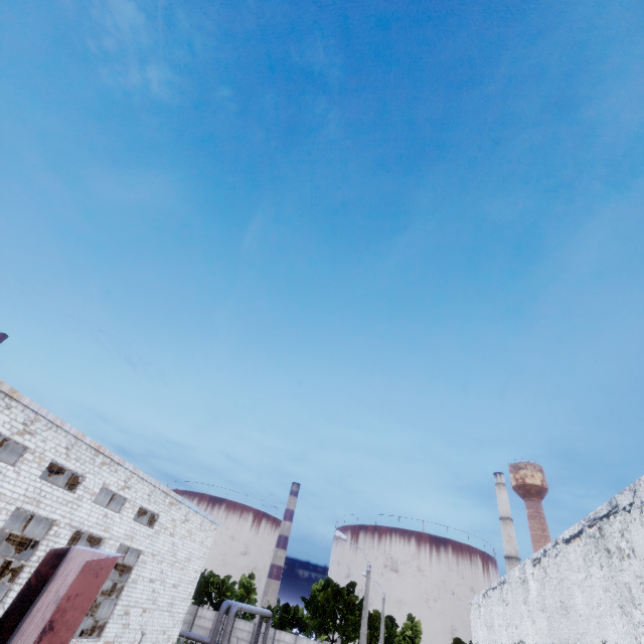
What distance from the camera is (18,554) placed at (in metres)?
27.1

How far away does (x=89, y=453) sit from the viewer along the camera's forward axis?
2125cm

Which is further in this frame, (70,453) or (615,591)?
(70,453)

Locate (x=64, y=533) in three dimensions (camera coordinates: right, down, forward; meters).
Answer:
(-15.83, 13.04, 19.83)

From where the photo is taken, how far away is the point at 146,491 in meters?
25.9

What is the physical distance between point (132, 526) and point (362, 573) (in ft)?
76.9

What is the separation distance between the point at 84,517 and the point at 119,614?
358 inches

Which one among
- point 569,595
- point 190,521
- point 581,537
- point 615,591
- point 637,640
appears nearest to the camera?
point 637,640

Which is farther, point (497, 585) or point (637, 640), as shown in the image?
point (497, 585)

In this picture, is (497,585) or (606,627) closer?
(606,627)

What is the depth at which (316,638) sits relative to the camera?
4538cm

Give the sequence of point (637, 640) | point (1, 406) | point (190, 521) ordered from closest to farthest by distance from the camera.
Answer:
point (637, 640)
point (1, 406)
point (190, 521)

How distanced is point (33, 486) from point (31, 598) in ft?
56.6

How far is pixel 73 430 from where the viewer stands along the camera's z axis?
20031 mm

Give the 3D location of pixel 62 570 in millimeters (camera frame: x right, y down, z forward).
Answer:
(-4614, 4417, 5734)

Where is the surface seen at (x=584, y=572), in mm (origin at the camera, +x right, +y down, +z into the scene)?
(4643, 4429, 5703)

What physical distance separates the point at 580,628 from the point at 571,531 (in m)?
1.55

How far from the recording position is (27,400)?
17.6 metres

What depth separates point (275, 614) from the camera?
148 feet

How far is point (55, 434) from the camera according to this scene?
19.2 meters

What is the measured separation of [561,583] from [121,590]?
99.1ft

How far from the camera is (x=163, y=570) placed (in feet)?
91.2

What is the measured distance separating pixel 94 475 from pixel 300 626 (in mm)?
39503
